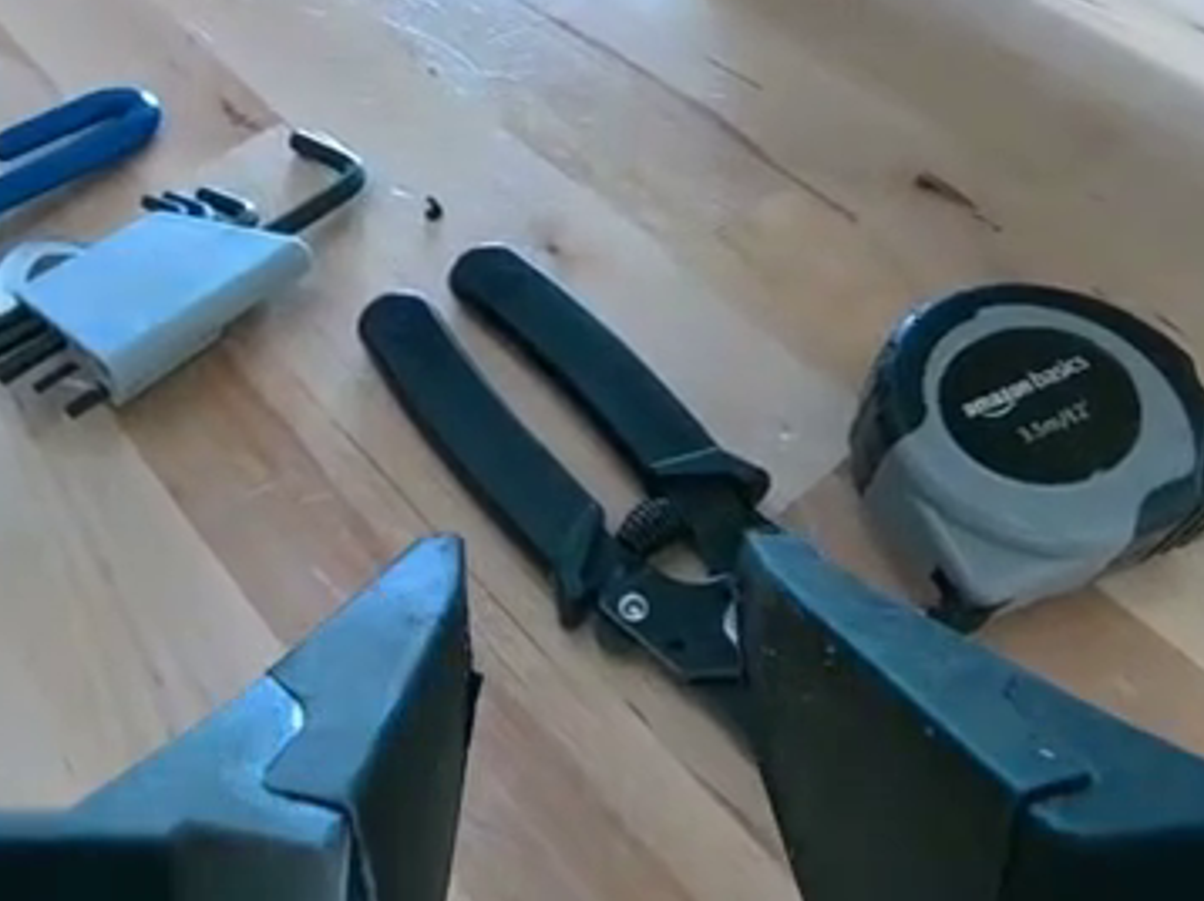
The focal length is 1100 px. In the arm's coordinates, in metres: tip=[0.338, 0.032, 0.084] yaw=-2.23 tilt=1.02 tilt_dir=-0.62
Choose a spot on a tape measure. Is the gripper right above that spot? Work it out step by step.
Tape measure: pixel (1040, 442)
Spot straight below the gripper: (605, 851)
Offset right in the picture ≈ 0.082 m
Offset up in the picture ≈ 0.062 m
Picture right, in the arm's axes = (cos(yaw), sin(yaw)) = (cos(-2.23), sin(-2.23)) = (-0.612, -0.790)
Picture up, in the arm's axes = (-sin(yaw), cos(yaw)) = (0.790, -0.612)
Move = offset right · picture right + offset up · picture up = 0.082 · (-0.612, -0.790) + 0.062 · (0.790, -0.612) = (-0.001, -0.103) m
Target = tip + move = (0.338, 0.032) + (-0.001, -0.103) = (0.337, -0.071) m
Length of the move = √((-0.001)² + (-0.103)²) = 0.103 m
Lined up (within 0.02 m)? 0.103 ≥ 0.02, so no
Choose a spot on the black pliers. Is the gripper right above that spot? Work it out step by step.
Black pliers: pixel (492, 448)
Spot straight below the gripper: (605, 851)
Offset right in the picture ≈ -0.020 m
Offset up in the picture ≈ 0.081 m
Picture right, in the arm's axes = (cos(yaw), sin(yaw)) = (cos(-2.23), sin(-2.23)) = (-0.612, -0.790)
Picture up, in the arm's axes = (-sin(yaw), cos(yaw)) = (0.790, -0.612)
Move = offset right · picture right + offset up · picture up = -0.020 · (-0.612, -0.790) + 0.081 · (0.790, -0.612) = (0.076, -0.034) m
Target = tip + move = (0.338, 0.032) + (0.076, -0.034) = (0.414, -0.002) m
Length of the move = √(0.076² + (-0.034)²) = 0.083 m
Lined up (within 0.02 m)? 0.083 ≥ 0.02, so no
